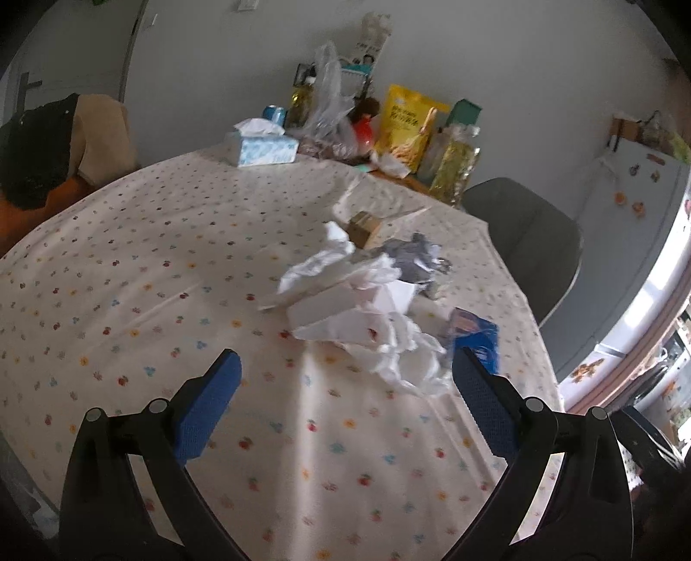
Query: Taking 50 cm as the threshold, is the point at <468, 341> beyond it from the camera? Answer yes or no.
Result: No.
